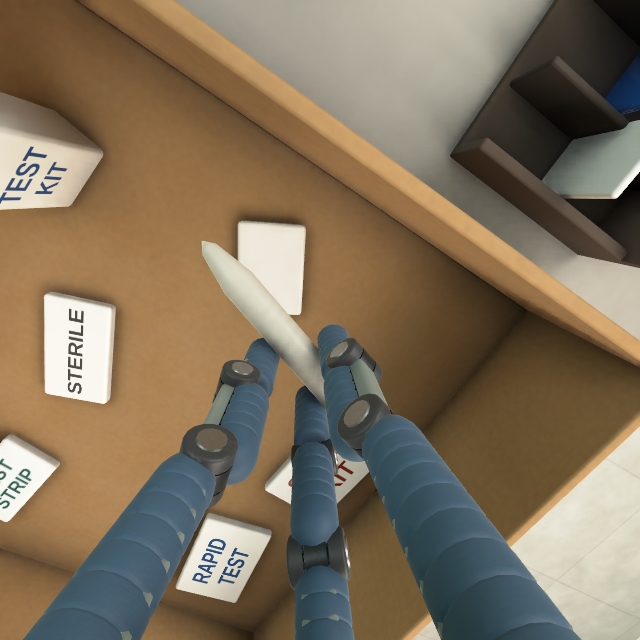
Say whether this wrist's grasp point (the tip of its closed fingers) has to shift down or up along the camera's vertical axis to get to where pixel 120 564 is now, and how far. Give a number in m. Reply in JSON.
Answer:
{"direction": "down", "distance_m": 0.017}

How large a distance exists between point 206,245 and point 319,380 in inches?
3.13

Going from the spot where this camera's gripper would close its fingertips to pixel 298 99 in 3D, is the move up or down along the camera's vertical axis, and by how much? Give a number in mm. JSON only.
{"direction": "up", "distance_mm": 108}

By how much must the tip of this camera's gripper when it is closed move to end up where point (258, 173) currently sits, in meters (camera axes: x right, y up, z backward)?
(-0.036, 0.131, -0.084)

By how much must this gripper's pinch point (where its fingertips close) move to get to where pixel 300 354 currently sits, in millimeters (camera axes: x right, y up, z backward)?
(-1, 10, 8)

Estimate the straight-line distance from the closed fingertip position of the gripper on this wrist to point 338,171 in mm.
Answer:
124

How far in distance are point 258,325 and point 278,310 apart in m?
0.011

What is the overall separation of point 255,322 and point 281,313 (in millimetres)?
12

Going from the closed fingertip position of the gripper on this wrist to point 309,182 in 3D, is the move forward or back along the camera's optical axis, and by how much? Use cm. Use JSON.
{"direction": "forward", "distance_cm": 8.8}

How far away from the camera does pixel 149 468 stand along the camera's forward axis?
33.3 centimetres

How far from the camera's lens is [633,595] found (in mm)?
1640

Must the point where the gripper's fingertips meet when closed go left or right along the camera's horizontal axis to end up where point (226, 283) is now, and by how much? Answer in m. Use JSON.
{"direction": "left", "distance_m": 0.033}

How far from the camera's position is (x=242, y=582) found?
37.7cm

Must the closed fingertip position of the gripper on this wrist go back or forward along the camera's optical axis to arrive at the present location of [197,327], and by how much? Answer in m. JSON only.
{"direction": "forward", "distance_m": 0.122}

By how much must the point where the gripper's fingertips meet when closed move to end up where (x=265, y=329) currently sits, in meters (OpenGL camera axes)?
(-0.016, 0.022, 0.009)

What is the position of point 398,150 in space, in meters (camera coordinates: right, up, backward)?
(0.058, 0.125, -0.255)

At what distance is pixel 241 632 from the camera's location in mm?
416

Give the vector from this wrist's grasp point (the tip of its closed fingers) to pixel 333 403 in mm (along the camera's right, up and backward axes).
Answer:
(12, 0, 57)

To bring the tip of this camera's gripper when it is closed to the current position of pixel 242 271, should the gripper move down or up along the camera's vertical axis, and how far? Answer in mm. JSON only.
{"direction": "up", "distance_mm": 48}

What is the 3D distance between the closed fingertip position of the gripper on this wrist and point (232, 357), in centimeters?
14.8
